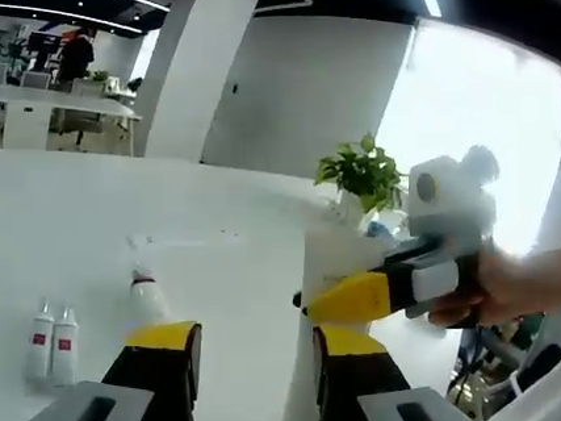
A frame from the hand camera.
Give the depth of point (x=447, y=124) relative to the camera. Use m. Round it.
Approximately 2.06 meters.
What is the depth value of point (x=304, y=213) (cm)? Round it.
Approximately 106 centimeters.
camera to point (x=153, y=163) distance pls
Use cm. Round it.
Approximately 97 centimeters.
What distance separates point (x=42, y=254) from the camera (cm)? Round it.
Approximately 32 centimeters.
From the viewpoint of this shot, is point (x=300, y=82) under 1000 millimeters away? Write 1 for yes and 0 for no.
0
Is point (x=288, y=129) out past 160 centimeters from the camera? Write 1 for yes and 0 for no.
1
